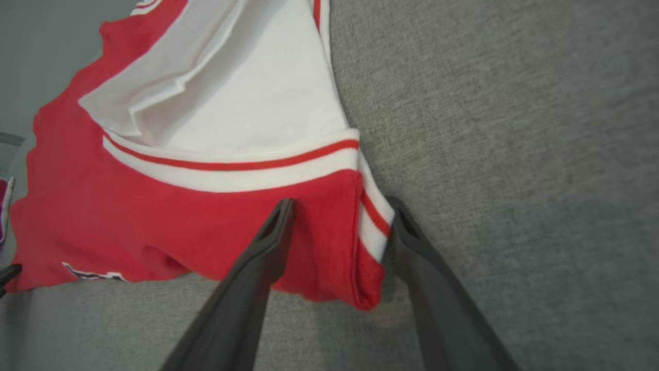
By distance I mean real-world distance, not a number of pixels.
The spot at [598, 272] and the spot at [375, 170] sit about 7.1 cm from each other.
The z-distance from the camera to the spot at [578, 340] is 6.7 cm.
The spot at [180, 178] is at a depth of 14.2 cm.
Of the spot at [598, 272] and the spot at [359, 64], the one with the larger depth is the spot at [359, 64].
From where the picture was taken, the spot at [470, 220] is about 8.2 cm away.
From the lens, the spot at [375, 170] is about 9.9 cm away.
The distance between the camera and the spot at [356, 328] comes out to 9.4 cm.
